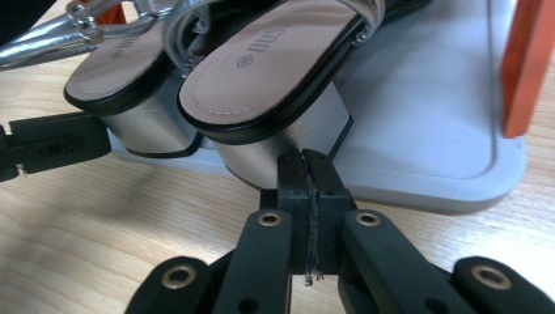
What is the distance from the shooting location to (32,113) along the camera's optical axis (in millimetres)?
265

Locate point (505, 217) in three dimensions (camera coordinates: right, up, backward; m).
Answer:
(0.089, -0.023, -0.109)

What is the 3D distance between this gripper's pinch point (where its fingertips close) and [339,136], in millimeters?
34

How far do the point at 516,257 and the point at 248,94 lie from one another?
0.112m

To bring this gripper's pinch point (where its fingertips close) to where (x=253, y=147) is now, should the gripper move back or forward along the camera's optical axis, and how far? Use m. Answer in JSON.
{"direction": "back", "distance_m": 0.021}

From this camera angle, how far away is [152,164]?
18.3 cm

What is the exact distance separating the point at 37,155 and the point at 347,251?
0.152 metres

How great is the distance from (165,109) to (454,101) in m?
0.135

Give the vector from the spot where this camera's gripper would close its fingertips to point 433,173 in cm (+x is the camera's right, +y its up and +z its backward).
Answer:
(5.6, 0.2, -0.4)

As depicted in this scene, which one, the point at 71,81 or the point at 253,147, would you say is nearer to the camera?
the point at 253,147

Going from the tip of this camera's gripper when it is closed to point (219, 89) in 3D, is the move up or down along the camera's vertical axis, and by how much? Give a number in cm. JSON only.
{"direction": "up", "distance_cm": 3.0}

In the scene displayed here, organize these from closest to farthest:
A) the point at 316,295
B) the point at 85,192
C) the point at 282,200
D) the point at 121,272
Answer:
the point at 282,200 → the point at 316,295 → the point at 121,272 → the point at 85,192

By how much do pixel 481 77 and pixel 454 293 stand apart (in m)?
0.119

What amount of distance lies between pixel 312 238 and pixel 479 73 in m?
0.117

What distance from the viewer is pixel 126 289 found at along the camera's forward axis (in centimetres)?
14.6

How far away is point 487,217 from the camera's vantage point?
11.1 centimetres

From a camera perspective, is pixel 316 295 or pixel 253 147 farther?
pixel 316 295

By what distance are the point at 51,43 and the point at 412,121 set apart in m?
0.166

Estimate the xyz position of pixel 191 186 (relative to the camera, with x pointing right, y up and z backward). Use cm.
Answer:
(-4.9, -1.7, -16.5)

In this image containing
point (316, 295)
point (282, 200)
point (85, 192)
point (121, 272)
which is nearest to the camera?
point (282, 200)

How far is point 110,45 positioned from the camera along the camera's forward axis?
0.148 m

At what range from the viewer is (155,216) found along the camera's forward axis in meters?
0.163

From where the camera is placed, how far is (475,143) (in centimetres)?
11.7

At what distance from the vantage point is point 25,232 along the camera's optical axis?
0.190 metres

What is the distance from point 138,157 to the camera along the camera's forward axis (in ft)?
0.616

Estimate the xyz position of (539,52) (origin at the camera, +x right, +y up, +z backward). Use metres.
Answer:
(0.090, 0.036, -0.097)

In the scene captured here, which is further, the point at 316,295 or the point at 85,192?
the point at 85,192
